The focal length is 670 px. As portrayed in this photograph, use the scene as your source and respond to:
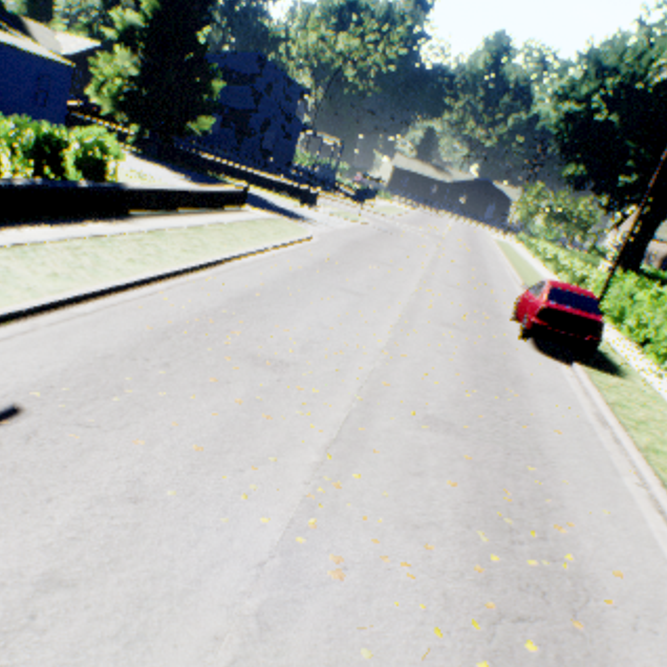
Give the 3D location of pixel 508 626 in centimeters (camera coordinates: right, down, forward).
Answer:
(142, 240, 531)

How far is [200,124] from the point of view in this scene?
42895 millimetres

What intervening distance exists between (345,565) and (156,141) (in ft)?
134

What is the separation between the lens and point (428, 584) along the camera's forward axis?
553cm

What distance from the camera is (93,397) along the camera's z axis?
6.98m

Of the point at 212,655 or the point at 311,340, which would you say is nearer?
the point at 212,655

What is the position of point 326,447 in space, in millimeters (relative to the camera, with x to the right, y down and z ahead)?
(-99, 1341, 7610)

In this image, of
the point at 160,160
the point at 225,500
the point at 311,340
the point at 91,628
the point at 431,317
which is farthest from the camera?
the point at 160,160

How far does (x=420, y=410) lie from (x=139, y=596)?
637cm

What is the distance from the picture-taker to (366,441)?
8.17 metres

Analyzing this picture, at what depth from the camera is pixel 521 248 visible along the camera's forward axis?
6964 centimetres

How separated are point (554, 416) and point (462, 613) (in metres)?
7.48

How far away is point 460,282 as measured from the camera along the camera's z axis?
89.5ft

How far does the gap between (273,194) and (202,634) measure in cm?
3905

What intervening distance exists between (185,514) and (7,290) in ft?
17.7

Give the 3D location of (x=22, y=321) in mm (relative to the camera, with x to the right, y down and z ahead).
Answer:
(-4031, -121, 8486)

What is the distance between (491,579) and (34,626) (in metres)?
3.93

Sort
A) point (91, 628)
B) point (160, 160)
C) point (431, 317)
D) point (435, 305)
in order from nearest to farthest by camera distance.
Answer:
1. point (91, 628)
2. point (431, 317)
3. point (435, 305)
4. point (160, 160)

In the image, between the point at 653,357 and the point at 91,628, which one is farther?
the point at 653,357

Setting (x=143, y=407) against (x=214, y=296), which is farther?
(x=214, y=296)

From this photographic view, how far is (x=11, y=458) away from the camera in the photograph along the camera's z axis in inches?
211

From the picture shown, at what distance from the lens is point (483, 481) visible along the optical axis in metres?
8.12

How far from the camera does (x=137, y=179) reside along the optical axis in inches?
1080
